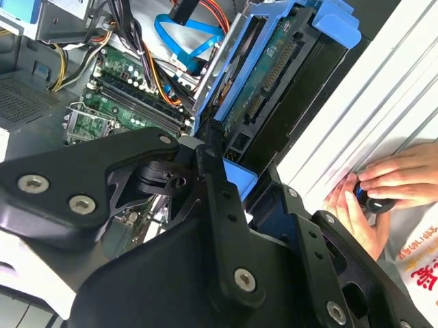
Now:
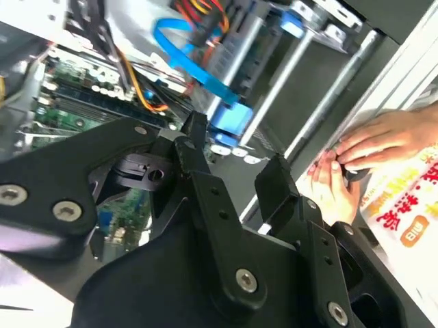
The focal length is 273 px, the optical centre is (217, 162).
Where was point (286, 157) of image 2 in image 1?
hidden
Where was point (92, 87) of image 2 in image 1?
[128, 80]
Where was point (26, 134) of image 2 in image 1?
[73, 110]
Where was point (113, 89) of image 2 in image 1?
[142, 83]
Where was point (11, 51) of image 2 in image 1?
[62, 32]
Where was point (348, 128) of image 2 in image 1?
[376, 154]
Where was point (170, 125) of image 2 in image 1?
[186, 121]
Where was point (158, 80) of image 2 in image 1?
[175, 75]
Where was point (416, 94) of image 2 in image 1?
out of view
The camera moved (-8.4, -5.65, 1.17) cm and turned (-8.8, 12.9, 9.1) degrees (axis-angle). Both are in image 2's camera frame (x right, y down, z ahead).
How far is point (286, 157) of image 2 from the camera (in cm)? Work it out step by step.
In image 1: hidden, so can't triangulate
Depth ≈ 24.8 cm
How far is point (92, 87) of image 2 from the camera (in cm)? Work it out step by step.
In image 1: (128, 80)
Lens distortion: small
Without the rotation = (128, 80) rotated by (8.8, -12.9, -9.1) degrees = (27, 42)
Shift in x = 27 − 92 = -65 px
Pixels from centre = 27 − 217 = -190 px
Depth = (focal length × move right − pixels from centre × move ahead) / shift = (273 × (-8.4) − (-190) × 1.17) / (-65) = (-2293.2 − (-222.3)) / (-65) = -2070.9 / (-65) = 31.9 cm
